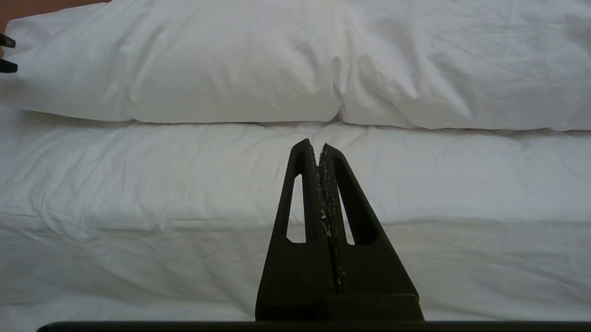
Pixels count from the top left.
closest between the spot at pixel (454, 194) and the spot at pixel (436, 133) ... spot at pixel (454, 194)
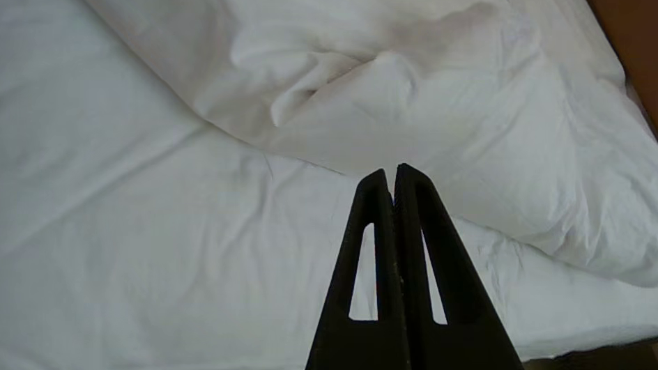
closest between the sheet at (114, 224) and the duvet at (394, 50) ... sheet
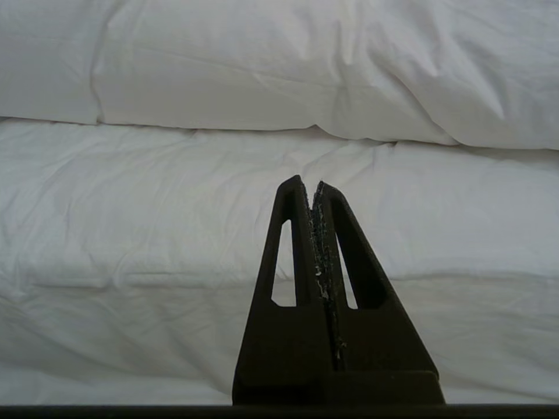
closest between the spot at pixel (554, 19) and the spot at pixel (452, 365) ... spot at pixel (554, 19)
